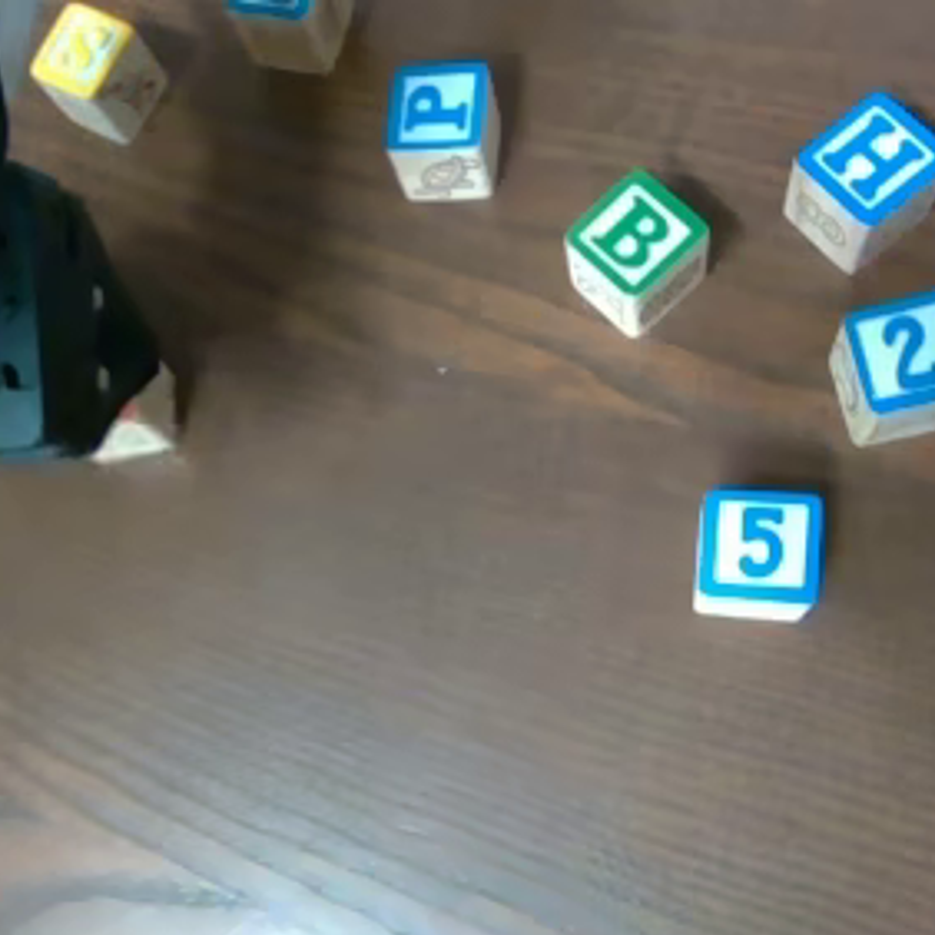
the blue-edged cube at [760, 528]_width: 3 cm
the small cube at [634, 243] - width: 4 cm
